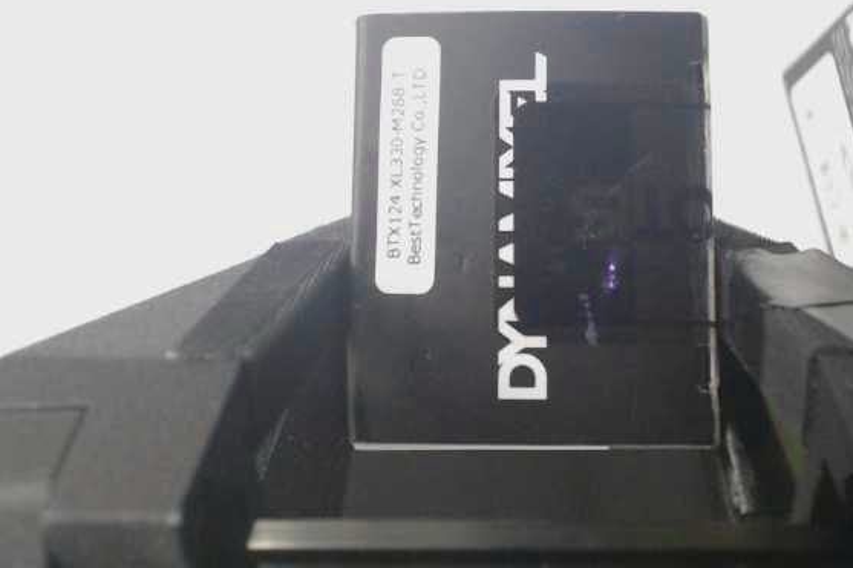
**Question:** how wide would u say the box at [532, 288] is
**Answer:** 4.5 centimetres.

**Question:** At what distance from the camera does the box at [532, 288] appear?
**Answer:** 12.5 centimetres.

